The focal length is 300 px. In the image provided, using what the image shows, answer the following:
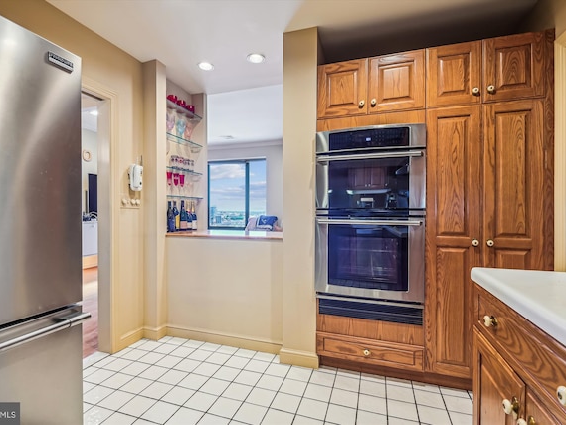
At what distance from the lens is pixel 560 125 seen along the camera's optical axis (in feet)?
5.92

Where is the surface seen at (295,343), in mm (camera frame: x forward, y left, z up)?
(2290, -93, -993)

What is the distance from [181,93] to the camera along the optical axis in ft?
10.7

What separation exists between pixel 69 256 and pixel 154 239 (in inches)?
59.1

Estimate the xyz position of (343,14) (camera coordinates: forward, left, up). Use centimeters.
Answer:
(208, -41, 135)

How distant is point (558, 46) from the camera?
5.93 feet

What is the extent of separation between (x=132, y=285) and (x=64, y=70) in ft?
6.22

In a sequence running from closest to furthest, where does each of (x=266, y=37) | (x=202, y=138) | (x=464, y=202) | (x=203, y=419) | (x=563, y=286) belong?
(x=563, y=286) → (x=203, y=419) → (x=464, y=202) → (x=266, y=37) → (x=202, y=138)

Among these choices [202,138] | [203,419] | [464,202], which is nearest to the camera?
[203,419]

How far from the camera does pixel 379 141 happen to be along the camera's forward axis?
2.06 meters

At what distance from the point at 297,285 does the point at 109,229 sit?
5.08ft

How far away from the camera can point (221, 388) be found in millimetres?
1939

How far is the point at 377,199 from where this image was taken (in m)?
2.08

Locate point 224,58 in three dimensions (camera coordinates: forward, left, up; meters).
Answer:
(2.62, 0.52, 1.35)

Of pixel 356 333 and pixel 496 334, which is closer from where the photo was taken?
pixel 496 334

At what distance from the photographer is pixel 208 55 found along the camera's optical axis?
256cm

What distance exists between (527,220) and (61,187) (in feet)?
8.04

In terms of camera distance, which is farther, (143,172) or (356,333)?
(143,172)

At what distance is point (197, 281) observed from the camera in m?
2.69

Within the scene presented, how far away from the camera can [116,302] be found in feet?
7.87

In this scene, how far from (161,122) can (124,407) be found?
7.25 feet

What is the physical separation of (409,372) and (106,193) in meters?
2.61
